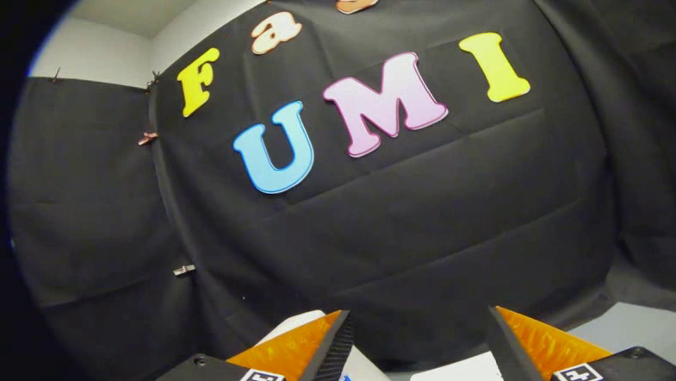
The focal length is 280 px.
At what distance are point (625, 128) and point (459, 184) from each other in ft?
2.091

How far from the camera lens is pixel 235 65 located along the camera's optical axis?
112.1 cm

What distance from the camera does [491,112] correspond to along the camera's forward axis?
75.8cm

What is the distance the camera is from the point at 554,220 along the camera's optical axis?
712 mm

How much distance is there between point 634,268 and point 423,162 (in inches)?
38.68

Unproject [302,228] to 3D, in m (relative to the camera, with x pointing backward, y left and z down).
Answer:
(-0.951, 0.124, 0.146)

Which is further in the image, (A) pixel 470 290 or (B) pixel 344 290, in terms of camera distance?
(B) pixel 344 290

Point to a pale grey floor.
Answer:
(671, 342)

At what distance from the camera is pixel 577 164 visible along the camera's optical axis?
68.1cm

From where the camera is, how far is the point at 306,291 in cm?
97.0

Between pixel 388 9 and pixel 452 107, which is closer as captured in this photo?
pixel 452 107

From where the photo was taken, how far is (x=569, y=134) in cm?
68.4

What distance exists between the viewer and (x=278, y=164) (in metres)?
0.983

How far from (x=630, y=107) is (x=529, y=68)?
0.391 meters

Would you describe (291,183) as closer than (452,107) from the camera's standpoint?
No

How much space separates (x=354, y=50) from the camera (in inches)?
36.28

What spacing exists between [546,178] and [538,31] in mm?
665

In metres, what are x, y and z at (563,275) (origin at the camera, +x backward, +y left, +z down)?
(-0.716, -0.769, 0.357)
